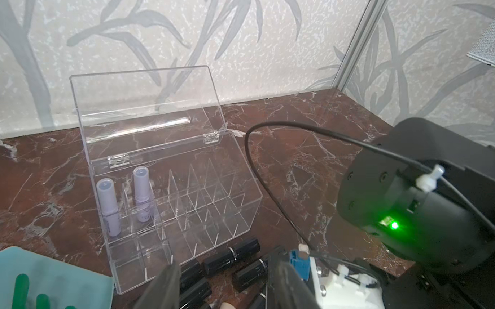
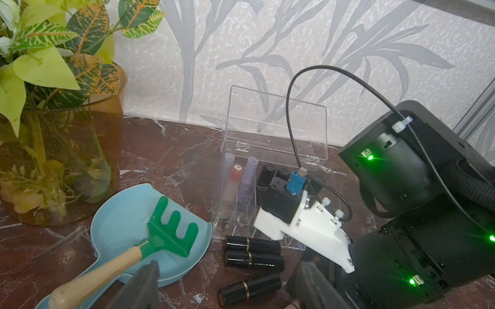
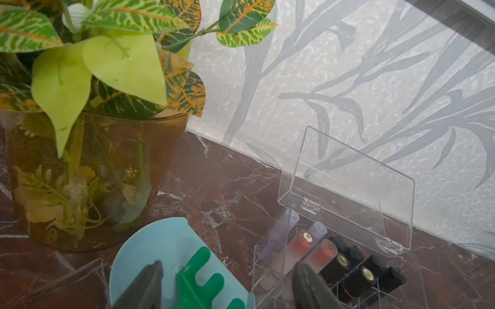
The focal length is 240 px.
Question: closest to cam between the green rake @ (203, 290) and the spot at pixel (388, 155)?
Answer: green rake @ (203, 290)

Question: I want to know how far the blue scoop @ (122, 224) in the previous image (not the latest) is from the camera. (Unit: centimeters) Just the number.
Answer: 32.1

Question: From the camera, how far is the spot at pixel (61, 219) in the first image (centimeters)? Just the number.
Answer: 29.1

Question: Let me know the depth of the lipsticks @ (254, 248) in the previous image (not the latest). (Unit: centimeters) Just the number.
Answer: 34.1

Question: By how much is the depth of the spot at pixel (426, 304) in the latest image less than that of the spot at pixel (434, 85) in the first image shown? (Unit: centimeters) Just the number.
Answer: 21.6

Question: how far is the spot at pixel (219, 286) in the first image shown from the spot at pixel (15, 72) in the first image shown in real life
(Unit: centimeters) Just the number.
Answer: 42.7

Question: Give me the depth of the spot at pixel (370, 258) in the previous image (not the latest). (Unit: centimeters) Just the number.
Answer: 22.0

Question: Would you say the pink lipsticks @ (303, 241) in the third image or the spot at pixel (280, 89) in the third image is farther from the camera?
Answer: spot at pixel (280, 89) in the third image

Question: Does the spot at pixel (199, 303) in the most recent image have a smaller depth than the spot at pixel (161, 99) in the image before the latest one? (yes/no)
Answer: yes

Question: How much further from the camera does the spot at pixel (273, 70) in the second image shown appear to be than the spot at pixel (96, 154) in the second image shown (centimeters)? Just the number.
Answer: 28.7

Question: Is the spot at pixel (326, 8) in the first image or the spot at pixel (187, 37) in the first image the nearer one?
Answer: spot at pixel (187, 37) in the first image

